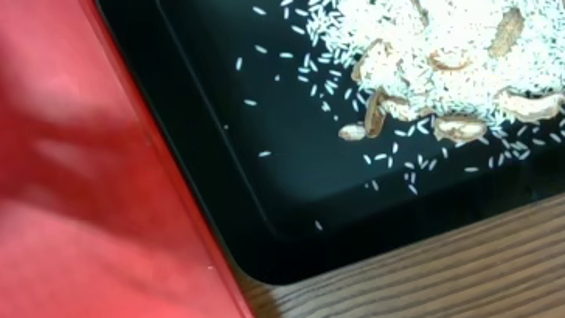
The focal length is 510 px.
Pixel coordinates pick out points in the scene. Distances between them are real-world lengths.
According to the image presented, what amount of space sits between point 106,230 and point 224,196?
98mm

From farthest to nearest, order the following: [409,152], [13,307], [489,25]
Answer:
[13,307]
[409,152]
[489,25]

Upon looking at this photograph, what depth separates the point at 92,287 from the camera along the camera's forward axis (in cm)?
34.7

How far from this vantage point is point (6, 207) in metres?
0.34

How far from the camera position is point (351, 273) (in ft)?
0.99

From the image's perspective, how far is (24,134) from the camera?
32.6 centimetres

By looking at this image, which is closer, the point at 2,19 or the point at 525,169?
the point at 525,169

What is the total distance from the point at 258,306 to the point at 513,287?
0.16m

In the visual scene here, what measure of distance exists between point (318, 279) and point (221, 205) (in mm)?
82

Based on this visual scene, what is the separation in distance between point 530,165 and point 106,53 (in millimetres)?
240

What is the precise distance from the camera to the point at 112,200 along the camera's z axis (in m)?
0.33

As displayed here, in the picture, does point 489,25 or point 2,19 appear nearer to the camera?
point 489,25

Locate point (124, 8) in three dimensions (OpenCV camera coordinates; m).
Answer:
(-0.075, -0.073, 0.263)

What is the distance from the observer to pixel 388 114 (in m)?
0.27

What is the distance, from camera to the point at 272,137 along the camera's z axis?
0.29 meters

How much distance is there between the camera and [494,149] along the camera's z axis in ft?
0.85

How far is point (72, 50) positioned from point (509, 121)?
0.24 metres

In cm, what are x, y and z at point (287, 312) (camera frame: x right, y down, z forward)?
(0.4, 9.9, 32.1)

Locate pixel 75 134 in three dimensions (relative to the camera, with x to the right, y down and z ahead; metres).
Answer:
(-0.122, -0.014, 0.318)

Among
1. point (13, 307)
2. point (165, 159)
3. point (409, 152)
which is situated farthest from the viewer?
point (13, 307)

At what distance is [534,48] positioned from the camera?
241 mm

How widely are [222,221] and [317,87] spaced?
88mm
